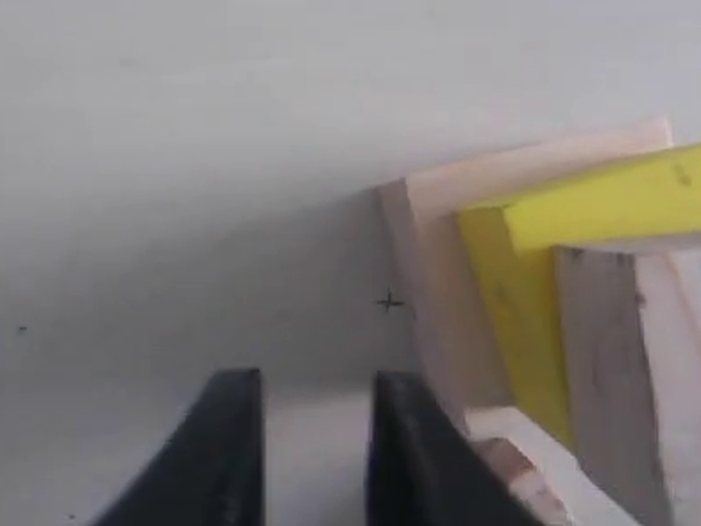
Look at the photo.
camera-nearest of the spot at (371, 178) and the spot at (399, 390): spot at (399, 390)
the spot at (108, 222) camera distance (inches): 13
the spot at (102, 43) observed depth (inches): 13
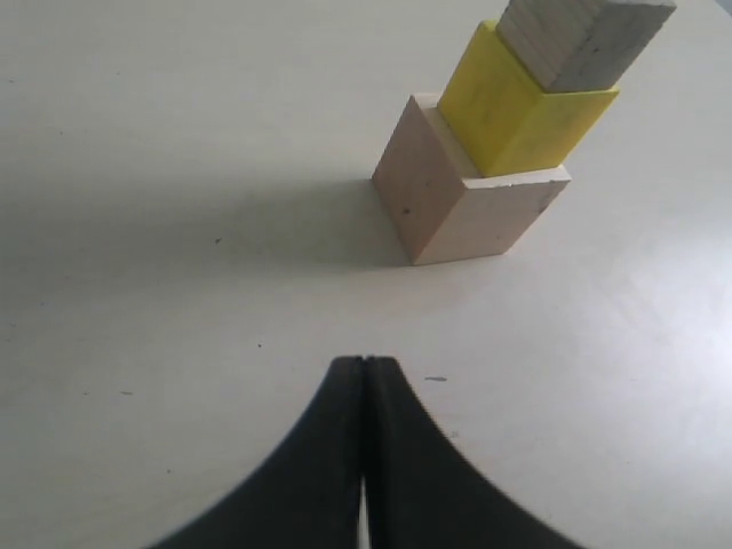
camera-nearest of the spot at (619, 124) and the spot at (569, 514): spot at (569, 514)
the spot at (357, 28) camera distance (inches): 20
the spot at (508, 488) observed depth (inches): 12
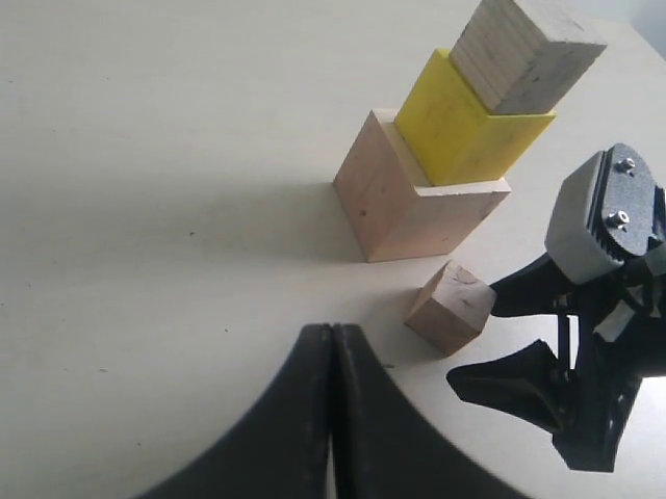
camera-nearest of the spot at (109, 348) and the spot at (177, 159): spot at (109, 348)
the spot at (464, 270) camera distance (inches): 14
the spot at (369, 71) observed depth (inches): 21
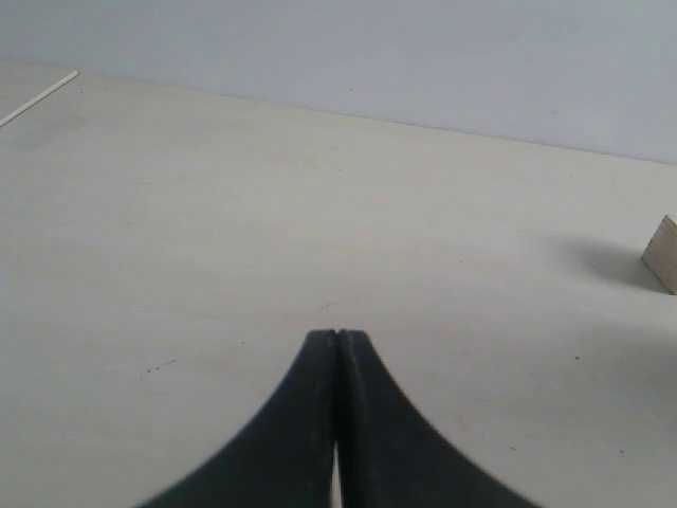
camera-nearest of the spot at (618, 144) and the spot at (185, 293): spot at (185, 293)
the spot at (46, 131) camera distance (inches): 21
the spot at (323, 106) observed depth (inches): 26
